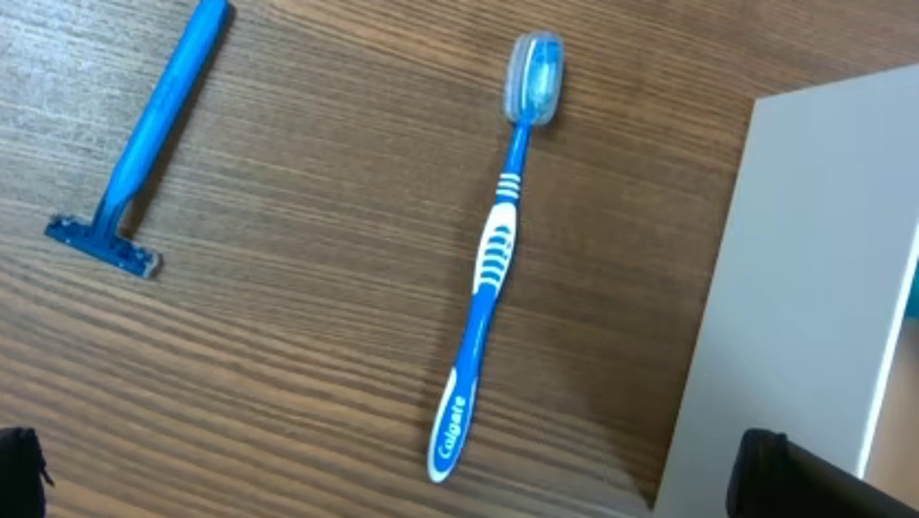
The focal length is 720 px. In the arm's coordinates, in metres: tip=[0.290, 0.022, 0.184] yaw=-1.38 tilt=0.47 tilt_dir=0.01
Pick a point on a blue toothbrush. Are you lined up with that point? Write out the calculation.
Blue toothbrush: at (538, 56)
Going straight down, the gripper lands at: (345, 295)
Offset right in the image ~ 0.073 m
Offset up in the image ~ 0.095 m
Image right, in the arm's axes = (cos(yaw), sin(yaw)) = (cos(-1.38), sin(-1.38)) = (0.190, -0.982)
Image up, in the arm's axes = (-sin(yaw), cos(yaw)) = (0.982, 0.190)
Move = offset right * image right + offset up * image up = 0.073 * (0.190, -0.982) + 0.095 * (0.982, 0.190) = (0.107, -0.054) m
New position = tip + move = (0.290, 0.022) + (0.107, -0.054) = (0.397, -0.032) m
Length of the move = sqrt(0.107**2 + (-0.054)**2) = 0.120 m
Lined up (within 0.02 m)? 0.120 >= 0.02, so no
